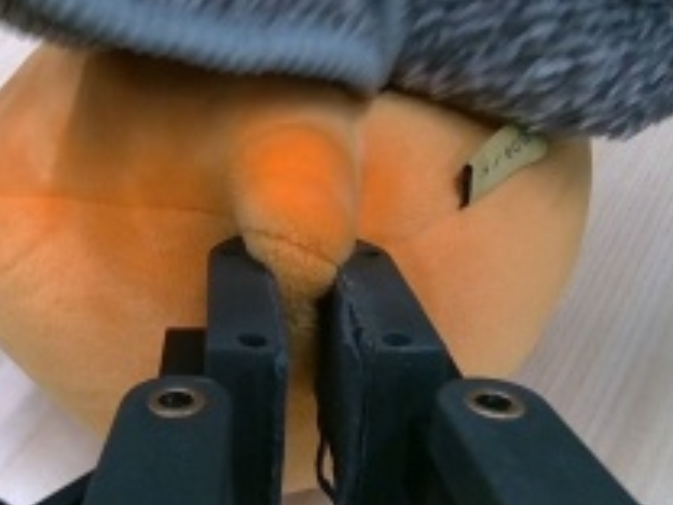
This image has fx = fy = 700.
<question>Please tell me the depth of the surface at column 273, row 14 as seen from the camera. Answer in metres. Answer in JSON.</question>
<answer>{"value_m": 0.097}</answer>
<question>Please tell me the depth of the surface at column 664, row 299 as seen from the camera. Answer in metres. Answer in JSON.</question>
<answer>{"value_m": 0.223}</answer>
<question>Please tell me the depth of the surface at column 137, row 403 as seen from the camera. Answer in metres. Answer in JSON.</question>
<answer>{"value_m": 0.069}</answer>
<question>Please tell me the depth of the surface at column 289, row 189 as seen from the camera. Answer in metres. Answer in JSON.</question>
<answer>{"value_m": 0.090}</answer>
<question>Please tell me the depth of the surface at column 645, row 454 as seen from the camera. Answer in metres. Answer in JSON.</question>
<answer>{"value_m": 0.187}</answer>
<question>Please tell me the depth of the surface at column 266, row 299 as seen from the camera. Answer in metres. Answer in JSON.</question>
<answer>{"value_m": 0.086}</answer>
